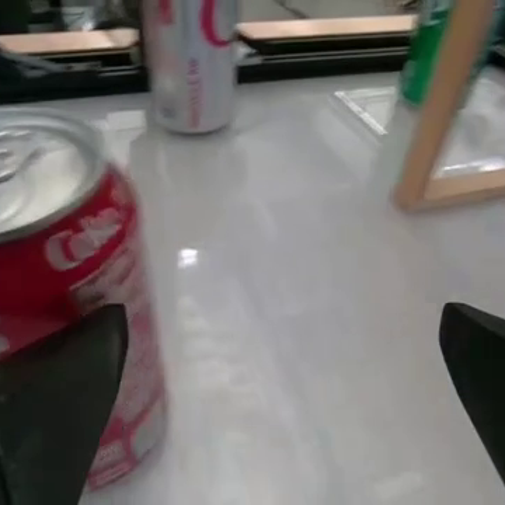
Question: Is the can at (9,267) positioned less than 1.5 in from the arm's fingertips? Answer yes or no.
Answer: No.

